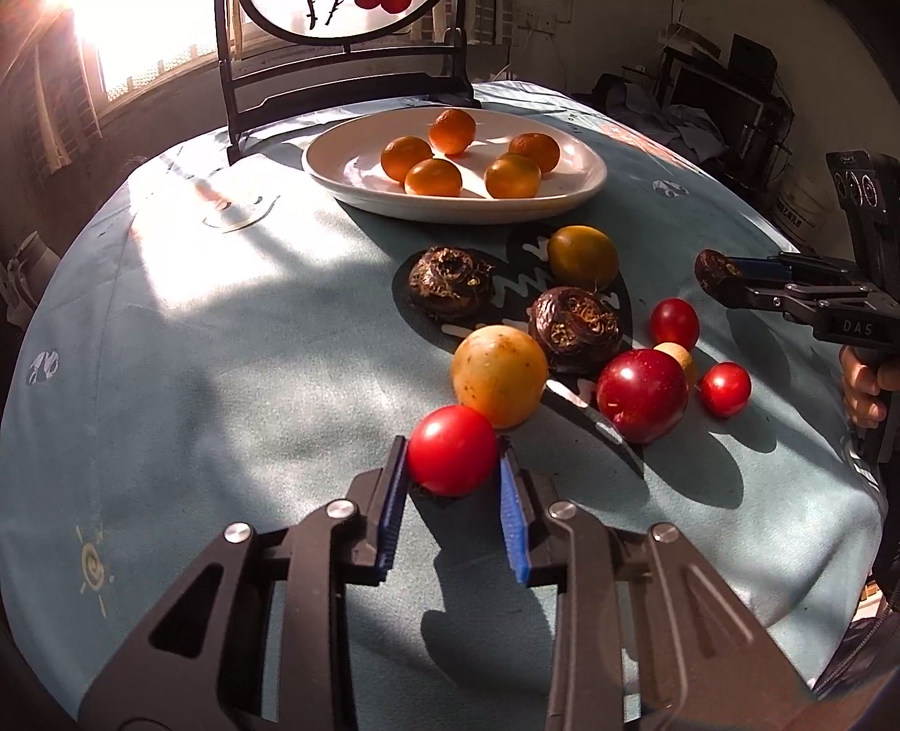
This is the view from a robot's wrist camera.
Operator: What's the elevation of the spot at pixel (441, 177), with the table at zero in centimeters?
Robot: 3.2
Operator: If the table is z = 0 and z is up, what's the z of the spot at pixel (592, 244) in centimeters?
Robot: 3.0
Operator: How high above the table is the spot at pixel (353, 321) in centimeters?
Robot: 0.0
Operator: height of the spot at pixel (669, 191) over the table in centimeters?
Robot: 1.6
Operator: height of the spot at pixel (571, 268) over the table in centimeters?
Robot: 1.8
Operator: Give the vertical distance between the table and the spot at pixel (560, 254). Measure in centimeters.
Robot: 2.1
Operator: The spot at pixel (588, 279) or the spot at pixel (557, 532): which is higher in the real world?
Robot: spot at pixel (557, 532)
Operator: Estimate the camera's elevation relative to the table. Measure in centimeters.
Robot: 12.7
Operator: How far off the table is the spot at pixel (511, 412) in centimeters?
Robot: 1.8
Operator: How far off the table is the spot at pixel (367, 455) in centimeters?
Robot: 0.0
